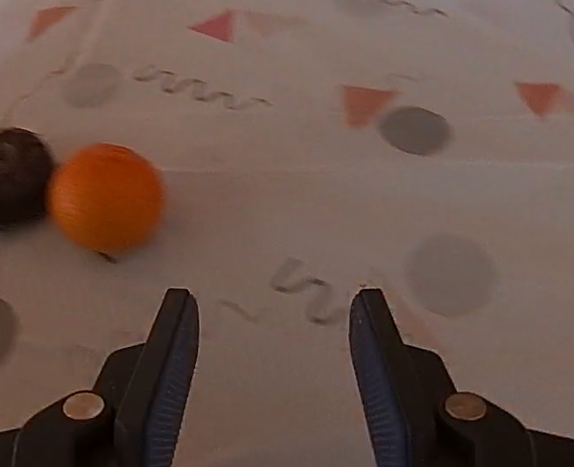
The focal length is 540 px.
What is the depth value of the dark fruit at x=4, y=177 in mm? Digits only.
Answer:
186
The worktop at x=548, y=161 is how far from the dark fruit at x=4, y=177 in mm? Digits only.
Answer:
219
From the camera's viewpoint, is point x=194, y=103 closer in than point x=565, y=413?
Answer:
no
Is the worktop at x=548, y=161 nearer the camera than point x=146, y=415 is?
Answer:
no
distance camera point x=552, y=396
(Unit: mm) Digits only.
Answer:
153
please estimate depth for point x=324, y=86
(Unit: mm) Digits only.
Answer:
235
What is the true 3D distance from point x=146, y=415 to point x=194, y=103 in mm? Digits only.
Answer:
177
